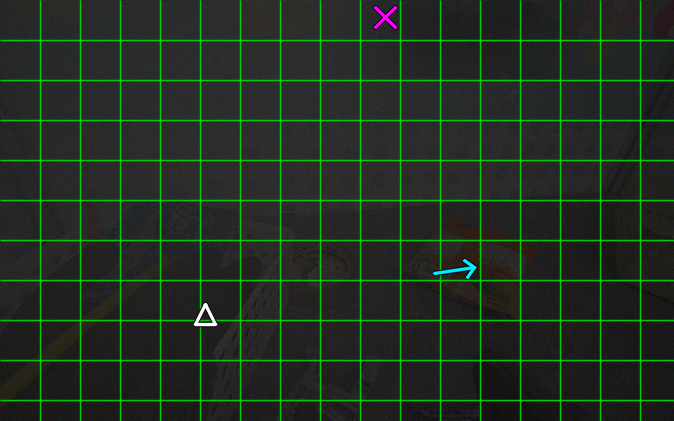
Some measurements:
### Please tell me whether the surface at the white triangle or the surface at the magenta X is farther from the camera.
surface at the magenta X

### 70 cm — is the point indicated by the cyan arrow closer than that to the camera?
Yep

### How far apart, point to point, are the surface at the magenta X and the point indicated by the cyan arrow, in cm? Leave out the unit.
37.4

